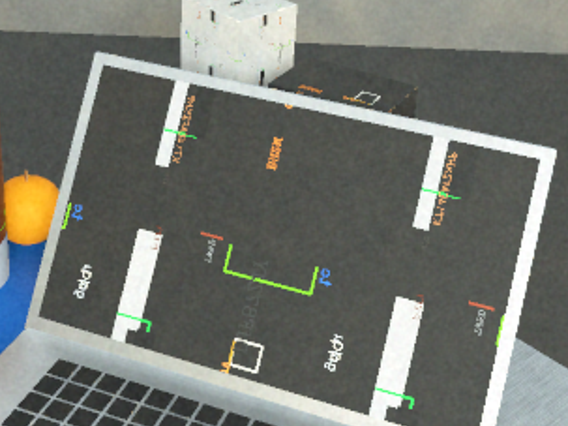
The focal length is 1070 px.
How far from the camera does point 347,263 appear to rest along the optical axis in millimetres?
746

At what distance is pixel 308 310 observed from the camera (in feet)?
2.47

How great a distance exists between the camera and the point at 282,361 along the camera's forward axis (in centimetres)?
75.5

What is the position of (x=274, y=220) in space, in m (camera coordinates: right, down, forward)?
(-0.007, 0.005, 0.761)

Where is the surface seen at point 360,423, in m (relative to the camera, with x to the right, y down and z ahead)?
(0.052, 0.142, 0.739)

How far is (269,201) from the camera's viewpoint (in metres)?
0.76

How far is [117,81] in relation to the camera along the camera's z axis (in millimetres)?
799

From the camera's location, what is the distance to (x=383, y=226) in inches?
29.17

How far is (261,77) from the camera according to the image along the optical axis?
2.866 feet

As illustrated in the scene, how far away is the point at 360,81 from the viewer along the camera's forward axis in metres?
0.84

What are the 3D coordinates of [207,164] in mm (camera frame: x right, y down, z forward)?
(-56, -36, 777)

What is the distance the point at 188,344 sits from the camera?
773 mm
